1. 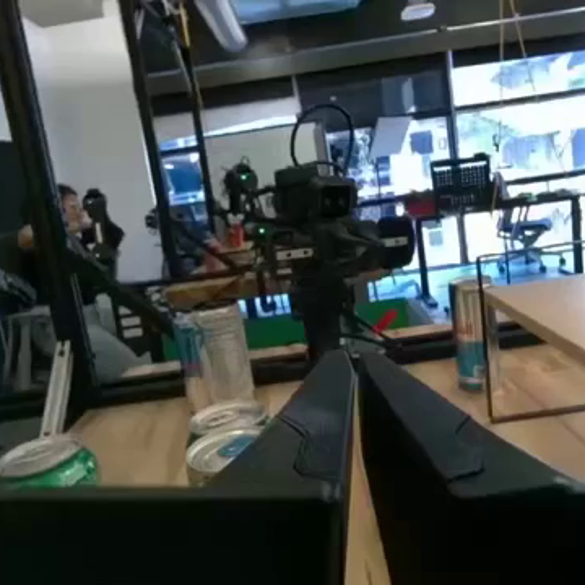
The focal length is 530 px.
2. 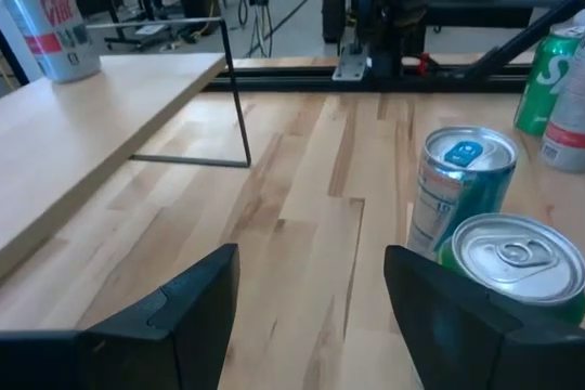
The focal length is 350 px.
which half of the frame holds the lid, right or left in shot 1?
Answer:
left
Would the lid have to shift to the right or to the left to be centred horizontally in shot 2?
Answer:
left
